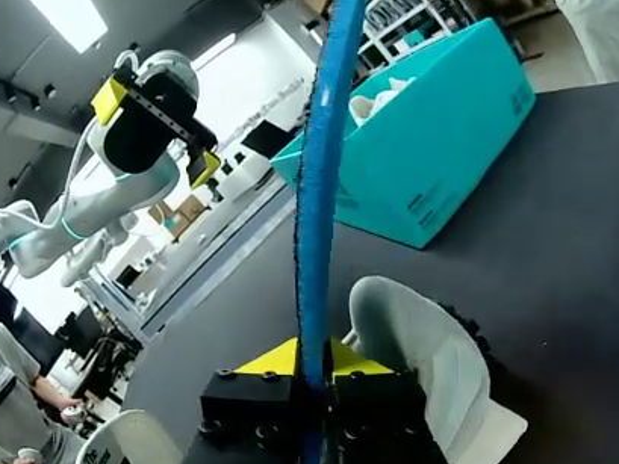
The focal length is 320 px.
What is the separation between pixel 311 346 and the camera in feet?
0.30

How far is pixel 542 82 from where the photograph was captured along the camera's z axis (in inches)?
73.88

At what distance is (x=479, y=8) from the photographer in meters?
2.39

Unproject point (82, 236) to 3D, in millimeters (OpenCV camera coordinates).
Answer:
(-431, 12, 493)

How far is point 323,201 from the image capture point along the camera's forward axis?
7.4 centimetres

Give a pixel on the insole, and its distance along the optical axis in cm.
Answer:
(315, 185), 7.3 cm

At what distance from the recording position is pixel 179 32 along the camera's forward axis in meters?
3.87

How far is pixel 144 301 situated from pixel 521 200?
2.82 m

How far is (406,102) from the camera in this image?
0.28m

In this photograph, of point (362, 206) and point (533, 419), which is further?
point (362, 206)

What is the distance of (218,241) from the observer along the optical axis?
1.26 meters

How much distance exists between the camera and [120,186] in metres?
0.46

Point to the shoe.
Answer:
(429, 366)

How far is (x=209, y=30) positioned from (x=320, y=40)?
1744 millimetres

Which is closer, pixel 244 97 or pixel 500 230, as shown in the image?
pixel 500 230

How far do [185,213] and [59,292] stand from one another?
8.583 ft

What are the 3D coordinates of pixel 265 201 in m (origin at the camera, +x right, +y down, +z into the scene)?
(-0.169, -0.116, 1.213)

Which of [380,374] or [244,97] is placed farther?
[244,97]

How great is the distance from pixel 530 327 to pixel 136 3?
453.2 centimetres
